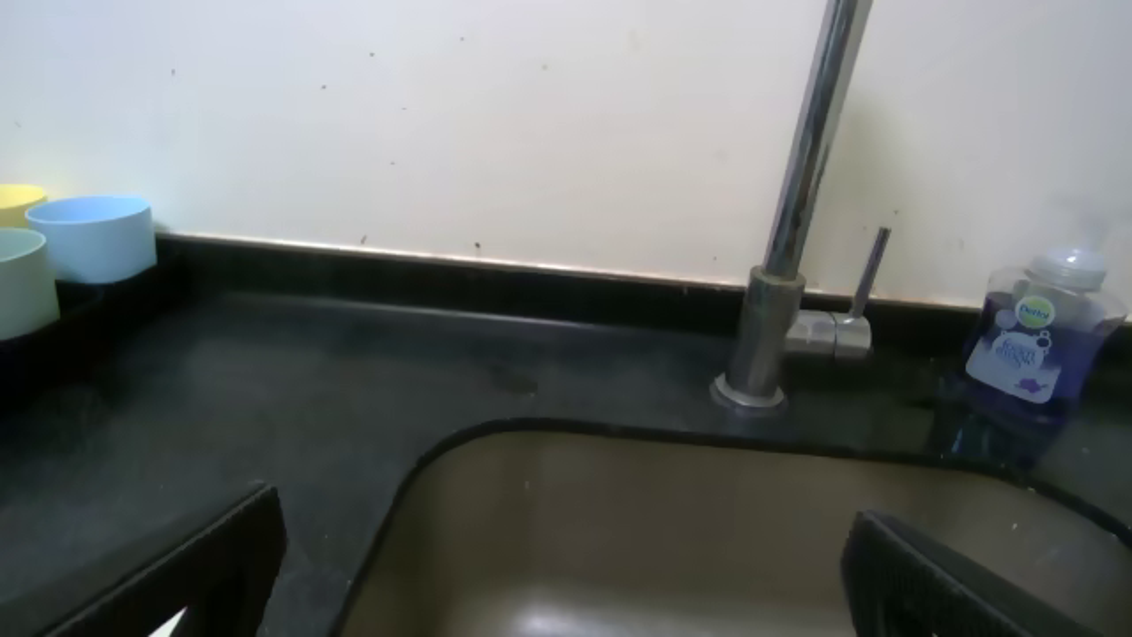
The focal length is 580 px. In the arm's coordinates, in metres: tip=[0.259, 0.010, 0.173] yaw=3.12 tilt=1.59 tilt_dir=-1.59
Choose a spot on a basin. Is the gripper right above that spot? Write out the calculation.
Basin: at (621, 529)
Spot straight below the gripper: below the picture
Error right in the picture ≈ 0.045 m
Error up in the picture ≈ 0.229 m
Picture right, in the arm's axes = (cos(yaw), sin(yaw)) = (cos(3.12), sin(3.12)) = (-1.000, 0.022)
Picture up, in the arm's axes = (-sin(yaw), cos(yaw)) = (-0.022, -1.000)
Move = error right × picture right + error up × picture up = 0.045 × (-1.000, 0.022) + 0.229 × (-0.022, -1.000) = (-0.050, -0.228) m
Goal = tip + move = (0.259, 0.010) + (-0.050, -0.228) = (0.209, -0.218) m
Distance to move = √((-0.050)² + (-0.228)²) = 0.233 m
Lined up (within 0.02 m)? 0.233 ≥ 0.02, so no
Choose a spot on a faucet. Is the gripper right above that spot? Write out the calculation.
Faucet: at (796, 211)
Spot straight below the gripper: below the picture
Error right in the picture ≈ 0.143 m
Error up in the picture ≈ 0.290 m
Picture right, in the arm's axes = (cos(yaw), sin(yaw)) = (cos(3.12), sin(3.12)) = (-1.000, 0.022)
Picture up, in the arm's axes = (-sin(yaw), cos(yaw)) = (-0.022, -1.000)
Move = error right × picture right + error up × picture up = 0.143 × (-1.000, 0.022) + 0.290 × (-0.022, -1.000) = (-0.149, -0.287) m
Goal = tip + move = (0.259, 0.010) + (-0.149, -0.287) = (0.110, -0.277) m
Distance to move = √((-0.149)² + (-0.287)²) = 0.323 m
Lined up (within 0.02 m)? 0.323 ≥ 0.02, so no
